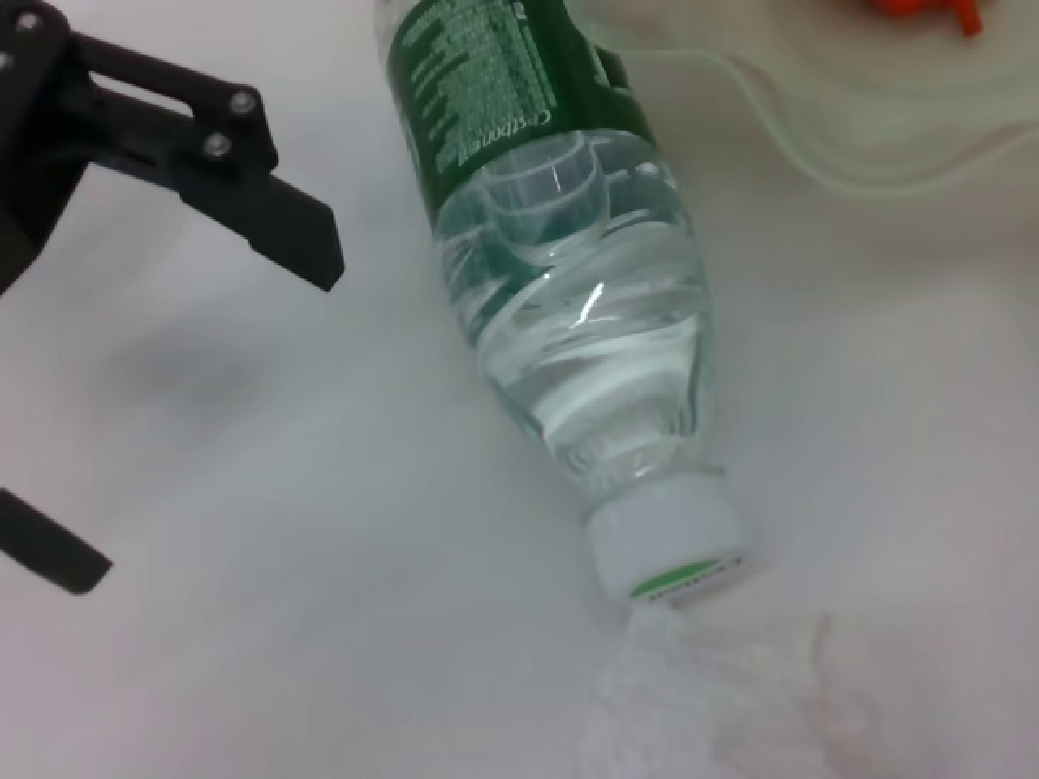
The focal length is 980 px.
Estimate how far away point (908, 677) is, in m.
0.21
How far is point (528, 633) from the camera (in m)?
0.23
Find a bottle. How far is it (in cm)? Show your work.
Pixel: (552, 276)
Edges: (457, 320), (698, 254)
Size in pixels = √((698 - 457)² + (320 - 254)²) = 250 px
Actual size ≈ 5.5 cm
Depth = focal length × actual size / size in pixels = 980 × 5.5 / 250 = 21.6 cm
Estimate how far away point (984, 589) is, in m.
0.21
